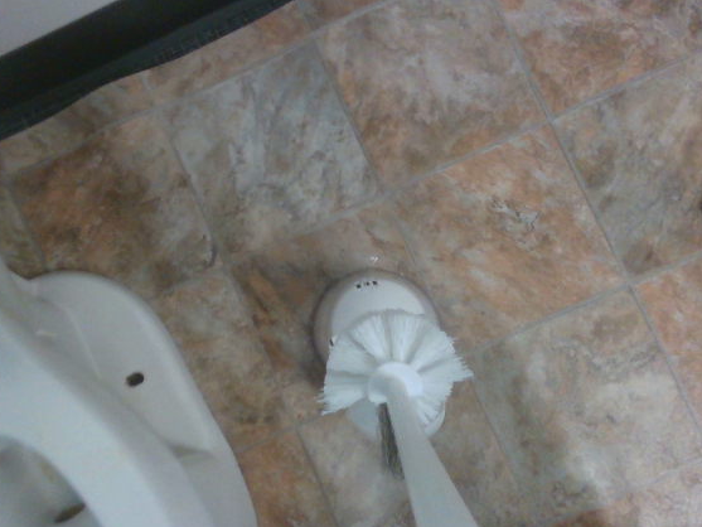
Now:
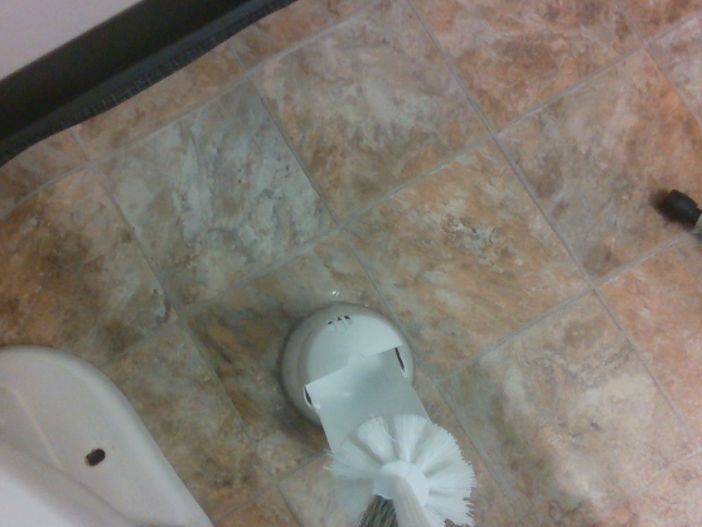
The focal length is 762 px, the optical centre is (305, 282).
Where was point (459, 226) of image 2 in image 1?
[503, 208]
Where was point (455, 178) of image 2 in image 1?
[505, 159]
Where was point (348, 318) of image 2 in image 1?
[376, 282]
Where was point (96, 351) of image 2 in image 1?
[143, 286]
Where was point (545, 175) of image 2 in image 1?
[596, 167]
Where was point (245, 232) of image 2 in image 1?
[293, 190]
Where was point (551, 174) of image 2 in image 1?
[603, 166]
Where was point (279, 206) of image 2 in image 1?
[329, 168]
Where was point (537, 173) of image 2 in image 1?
[589, 163]
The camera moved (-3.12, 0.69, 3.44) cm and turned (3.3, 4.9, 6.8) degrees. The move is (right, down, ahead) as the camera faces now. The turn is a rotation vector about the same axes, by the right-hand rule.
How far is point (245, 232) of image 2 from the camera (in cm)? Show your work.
Same point in image 1: (293, 190)
Lens distortion: small
With the camera's turn undone = (293, 190) rotated by (-3.3, -4.9, -6.8) degrees = (220, 240)
Parallax in x = 220 - 245 = -25 px
Pixels from centre = 220 - 305 = -85 px
Depth = (focal length × move right - pixels from centre × move ahead) / parallax = (762 × (-3.12) - (-85) × 3.44) / (-25) = (-2377.44 - (-292.4)) / (-25) = -2085.04 / (-25) = 83.4 cm
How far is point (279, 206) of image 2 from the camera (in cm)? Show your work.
Same point in image 1: (329, 168)
Lens distortion: small
With the camera's turn undone = (329, 168) rotated by (-3.3, -4.9, -6.8) degrees = (253, 214)
Parallax in x = 253 - 279 = -26 px
Pixels from centre = 253 - 305 = -52 px
Depth = (focal length × move right - pixels from centre × move ahead) / parallax = (762 × (-3.12) - (-52) × 3.44) / (-26) = (-2377.44 - (-178.88)) / (-26) = -2198.56 / (-26) = 84.6 cm
